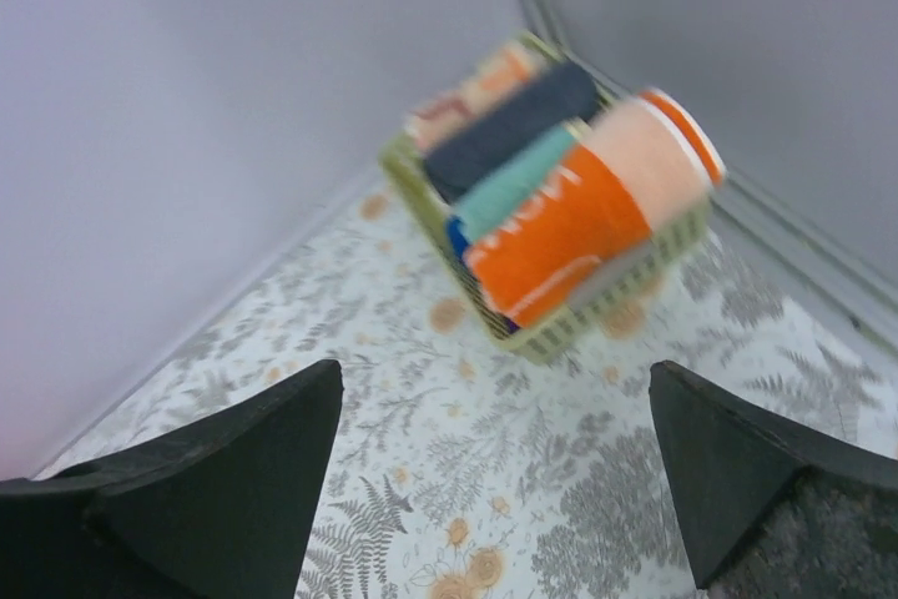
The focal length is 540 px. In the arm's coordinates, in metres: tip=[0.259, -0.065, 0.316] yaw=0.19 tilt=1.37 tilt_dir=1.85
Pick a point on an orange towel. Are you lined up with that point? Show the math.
Orange towel: pixel (513, 65)
Spot straight below the gripper: (666, 503)
Offset right in the picture ≈ -0.068 m
Offset up in the picture ≈ 0.371 m
Picture right, in the arm's axes = (cos(yaw), sin(yaw)) = (cos(0.19), sin(0.19)) = (0.982, 0.189)
Picture up, in the arm's axes = (-sin(yaw), cos(yaw)) = (-0.189, 0.982)
Move = offset right · picture right + offset up · picture up = -0.068 · (0.982, 0.189) + 0.371 · (-0.189, 0.982) = (-0.137, 0.351) m
Target = tip + move = (0.259, -0.065) + (-0.137, 0.351) = (0.122, 0.286) m
Length of the move = √((-0.137)² + 0.351²) = 0.377 m
Lined up (within 0.02 m)? 0.377 ≥ 0.02, so no
